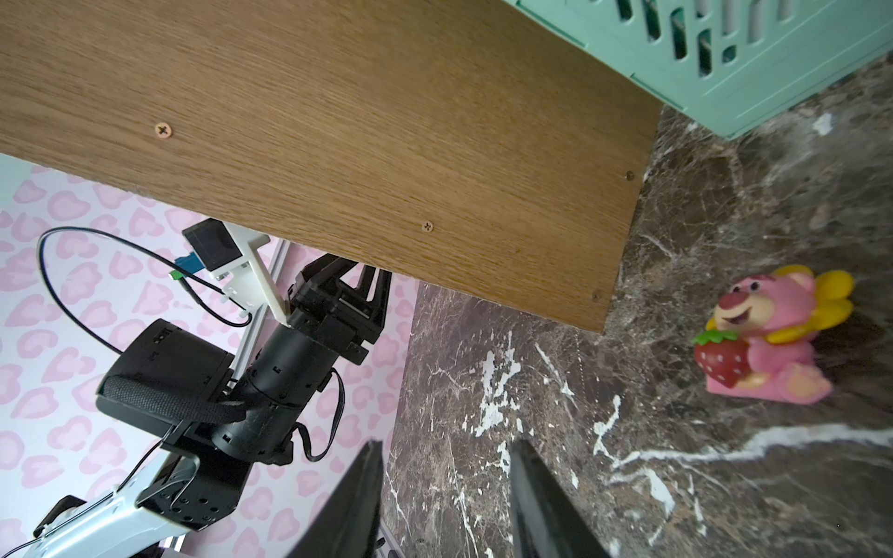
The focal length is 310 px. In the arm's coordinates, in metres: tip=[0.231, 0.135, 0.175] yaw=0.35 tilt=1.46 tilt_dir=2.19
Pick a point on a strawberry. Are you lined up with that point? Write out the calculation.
Strawberry: at (721, 351)
Going straight down, the gripper lands at: (789, 520)
Gap right in the image ≈ 0.035 m (measured parallel to the ground, though from here the point appears left of the landing spot)
Gap up in the image ≈ 0.049 m
Image right, in the arm's axes = (cos(yaw), sin(yaw)) = (cos(0.35), sin(0.35)) = (0.939, 0.343)
Image up, in the arm's axes = (-sin(yaw), cos(yaw)) = (-0.343, 0.939)
Move = gap right × image right + gap up × image up = 0.035 × (0.939, 0.343) + 0.049 × (-0.343, 0.939) = (0.016, 0.058) m
New position = tip + move = (0.231, 0.135) + (0.016, 0.058) = (0.247, 0.193) m
Length of the move = √(0.016² + 0.058²) = 0.060 m
Lined up (within 0.02 m)? 0.060 ≥ 0.02, so no
